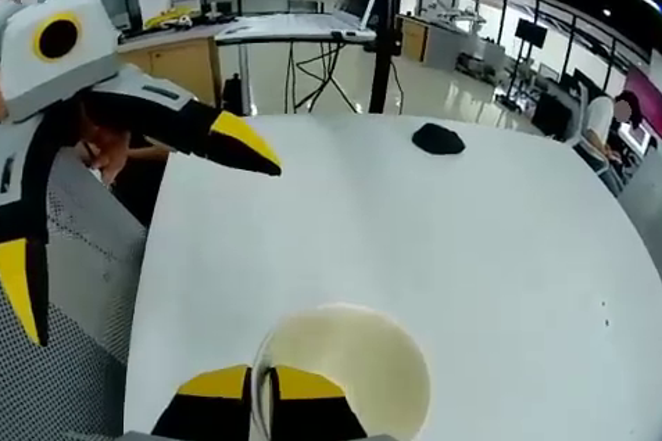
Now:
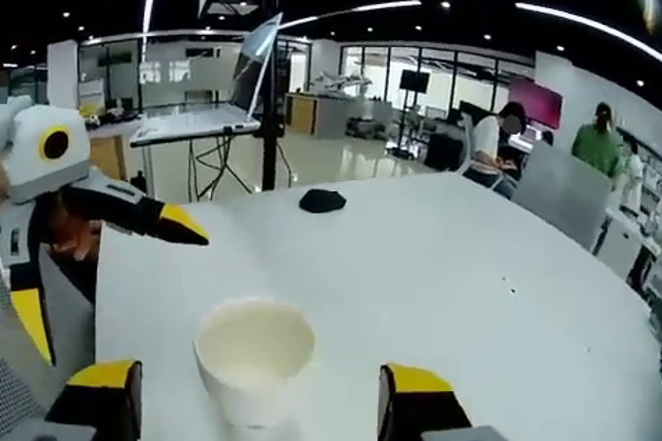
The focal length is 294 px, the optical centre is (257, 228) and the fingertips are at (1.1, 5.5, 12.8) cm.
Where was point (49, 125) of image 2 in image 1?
[48, 13]
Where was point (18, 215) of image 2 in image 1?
[18, 137]
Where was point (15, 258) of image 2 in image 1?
[5, 196]
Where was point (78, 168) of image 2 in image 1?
[97, 67]
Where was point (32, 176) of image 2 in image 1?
[32, 83]
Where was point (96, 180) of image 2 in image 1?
[129, 81]
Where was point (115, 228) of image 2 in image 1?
[154, 141]
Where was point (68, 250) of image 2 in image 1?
[100, 169]
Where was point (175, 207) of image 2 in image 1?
[237, 119]
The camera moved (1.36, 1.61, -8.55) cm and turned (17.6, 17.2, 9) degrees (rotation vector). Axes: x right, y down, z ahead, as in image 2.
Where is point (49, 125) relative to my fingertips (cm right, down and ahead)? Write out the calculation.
Same point in image 1: (48, 13)
Lens distortion: too large to triangulate
Depth by eye ≈ 16.6 cm
Right of the camera ≈ -15.3 cm
Down from the camera ≈ -7.6 cm
From the fingertips = (right, down, depth) − fingertips = (-15.3, -7.6, 16.6) − (1.1, 5.5, 12.8) = (-16.4, -13.1, 3.8) cm
Between the fingers? no
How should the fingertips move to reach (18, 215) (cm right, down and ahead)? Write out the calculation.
Same point in image 1: (18, 137)
Lens distortion: noticeable, but triangulation still works here
With the camera's turn undone = (18, 137) rotated by (-17.6, -17.2, -9) degrees = (-178, 274)
Shift in x = -178 − 18 = -196 px
Pixels from centre = -178 − 257 = -435 px
Depth = (focal length × move right − pixels from centre × move ahead) ÷ shift = (294 × 1.36 − (-435) × (-8.55)) ÷ (-196) = (399.84 − 3719.25) ÷ (-196) = -3319.41 ÷ (-196) = 16.9 cm
Right of the camera ≈ -18.2 cm
Down from the camera ≈ -1.0 cm
From the fingertips = (right, down, depth) − fingertips = (-18.2, -1.0, 16.9) − (1.1, 5.5, 12.8) = (-19.3, -6.5, 4.1) cm
Between the fingers? no
